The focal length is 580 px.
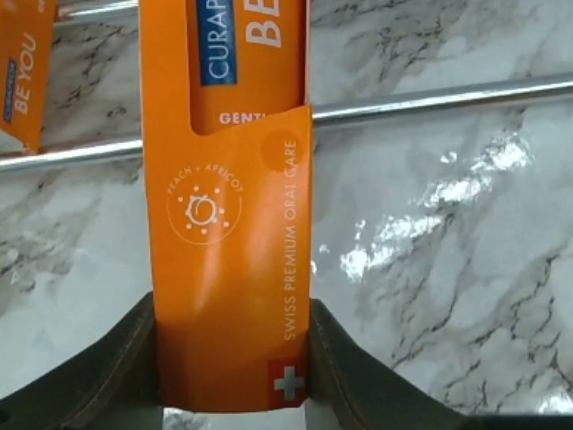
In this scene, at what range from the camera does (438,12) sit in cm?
24.8

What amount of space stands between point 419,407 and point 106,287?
0.178 meters

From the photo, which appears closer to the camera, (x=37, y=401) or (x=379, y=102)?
(x=37, y=401)

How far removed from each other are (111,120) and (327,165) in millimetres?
93

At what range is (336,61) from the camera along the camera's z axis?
245mm

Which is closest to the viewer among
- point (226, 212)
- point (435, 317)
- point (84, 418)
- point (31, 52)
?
point (84, 418)

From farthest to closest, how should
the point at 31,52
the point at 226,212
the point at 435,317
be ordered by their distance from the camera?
the point at 435,317, the point at 31,52, the point at 226,212

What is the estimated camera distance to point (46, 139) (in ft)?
0.792

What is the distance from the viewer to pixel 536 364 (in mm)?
220

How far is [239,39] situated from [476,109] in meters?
0.143

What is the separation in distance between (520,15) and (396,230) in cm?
10.6

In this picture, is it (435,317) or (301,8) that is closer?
(301,8)

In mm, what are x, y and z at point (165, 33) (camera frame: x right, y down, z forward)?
(-25, -37, 118)

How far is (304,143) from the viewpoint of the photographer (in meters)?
0.120

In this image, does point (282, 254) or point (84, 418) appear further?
point (282, 254)

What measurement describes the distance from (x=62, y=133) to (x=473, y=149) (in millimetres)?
171

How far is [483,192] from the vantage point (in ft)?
0.764

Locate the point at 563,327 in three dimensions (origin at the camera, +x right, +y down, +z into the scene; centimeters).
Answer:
(10.6, 4.3, 22.2)

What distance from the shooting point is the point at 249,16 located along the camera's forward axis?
0.416 feet

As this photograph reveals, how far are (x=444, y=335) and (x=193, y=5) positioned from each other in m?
0.158

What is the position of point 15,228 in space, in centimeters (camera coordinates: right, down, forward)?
(-11.3, 0.6, 23.5)

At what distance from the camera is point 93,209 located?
9.29 inches

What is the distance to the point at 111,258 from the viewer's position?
9.14 inches
